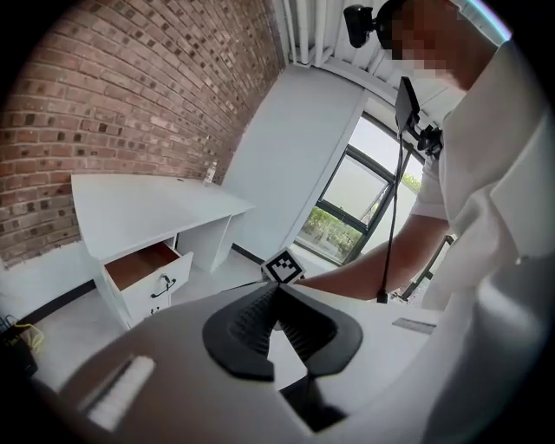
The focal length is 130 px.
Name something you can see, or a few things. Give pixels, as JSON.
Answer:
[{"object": "open drawer", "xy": [143, 269]}]

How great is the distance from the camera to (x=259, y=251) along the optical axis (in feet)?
5.557

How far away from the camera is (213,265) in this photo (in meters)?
1.168

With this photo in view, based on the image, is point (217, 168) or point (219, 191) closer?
point (219, 191)

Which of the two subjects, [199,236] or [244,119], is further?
[244,119]

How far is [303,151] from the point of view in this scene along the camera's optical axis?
138.1 centimetres

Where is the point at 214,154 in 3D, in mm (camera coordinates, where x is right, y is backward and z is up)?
(-641, -1187, 678)

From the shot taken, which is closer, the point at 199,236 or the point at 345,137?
the point at 199,236

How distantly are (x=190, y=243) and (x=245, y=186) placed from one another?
89.6 centimetres

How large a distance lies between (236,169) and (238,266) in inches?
46.99

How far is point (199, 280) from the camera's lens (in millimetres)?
1036

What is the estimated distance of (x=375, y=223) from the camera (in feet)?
5.414

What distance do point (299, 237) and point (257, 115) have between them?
5.788 feet

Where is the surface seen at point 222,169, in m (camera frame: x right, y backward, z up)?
(-0.658, -1.451, 0.618)

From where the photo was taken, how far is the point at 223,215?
28.90 inches

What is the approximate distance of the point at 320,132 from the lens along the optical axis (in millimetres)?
1304

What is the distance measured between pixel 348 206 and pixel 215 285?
6.384 feet

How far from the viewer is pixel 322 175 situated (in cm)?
140.2
